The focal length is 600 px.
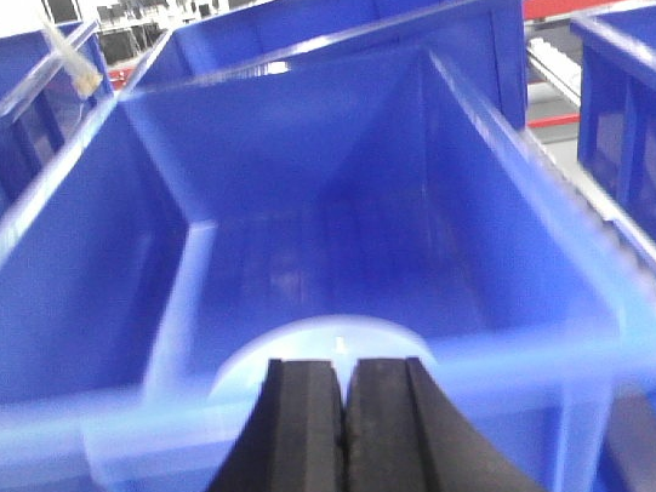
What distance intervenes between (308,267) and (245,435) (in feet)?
1.660

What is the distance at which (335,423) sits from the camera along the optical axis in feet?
0.298

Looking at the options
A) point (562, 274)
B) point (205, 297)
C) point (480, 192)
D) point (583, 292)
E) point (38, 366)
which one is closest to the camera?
point (583, 292)

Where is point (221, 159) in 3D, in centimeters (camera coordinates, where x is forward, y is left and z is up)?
(65.5, 11.6, 9.5)

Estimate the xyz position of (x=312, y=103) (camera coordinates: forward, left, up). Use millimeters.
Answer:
(625, 16, 149)

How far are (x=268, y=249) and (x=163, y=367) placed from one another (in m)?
0.177

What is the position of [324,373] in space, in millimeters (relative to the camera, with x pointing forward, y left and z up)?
(103, 1, -22)

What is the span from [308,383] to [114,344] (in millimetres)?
436

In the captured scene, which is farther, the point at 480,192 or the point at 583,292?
the point at 480,192

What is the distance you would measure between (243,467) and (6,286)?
1.111 ft

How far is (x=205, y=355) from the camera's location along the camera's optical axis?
0.512 metres

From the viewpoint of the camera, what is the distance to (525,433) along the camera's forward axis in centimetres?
26.5

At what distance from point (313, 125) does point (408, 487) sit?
0.581m

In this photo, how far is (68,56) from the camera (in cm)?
78.9

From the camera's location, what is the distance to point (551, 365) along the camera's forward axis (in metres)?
0.232

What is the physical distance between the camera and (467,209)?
48.8 cm

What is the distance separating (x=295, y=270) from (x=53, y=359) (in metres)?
0.244

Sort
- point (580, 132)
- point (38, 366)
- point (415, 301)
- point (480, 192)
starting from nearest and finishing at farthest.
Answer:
point (38, 366)
point (480, 192)
point (415, 301)
point (580, 132)

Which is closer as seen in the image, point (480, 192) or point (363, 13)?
point (480, 192)

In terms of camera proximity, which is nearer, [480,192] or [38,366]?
[38,366]

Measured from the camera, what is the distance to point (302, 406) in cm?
9.4

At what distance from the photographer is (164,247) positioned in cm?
64.9

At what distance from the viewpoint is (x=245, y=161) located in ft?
2.155
